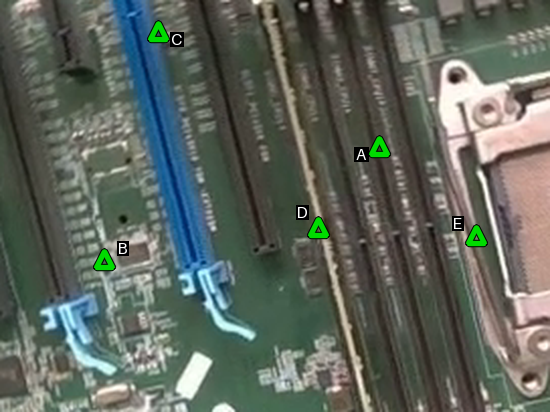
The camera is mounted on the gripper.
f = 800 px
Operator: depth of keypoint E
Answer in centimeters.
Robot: Roughly 23.3 centimetres.
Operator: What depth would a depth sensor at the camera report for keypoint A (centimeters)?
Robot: 23.3 centimetres from the camera.
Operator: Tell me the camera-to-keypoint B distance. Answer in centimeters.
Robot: 24.6 centimetres.
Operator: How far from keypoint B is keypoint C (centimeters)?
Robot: They're about 7.0 centimetres apart.
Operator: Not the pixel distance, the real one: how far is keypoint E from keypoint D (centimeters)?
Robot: Around 4.7 centimetres.
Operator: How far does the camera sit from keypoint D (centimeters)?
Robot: Around 23.7 centimetres.
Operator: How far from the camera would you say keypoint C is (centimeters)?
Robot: About 24.3 centimetres from the camera.
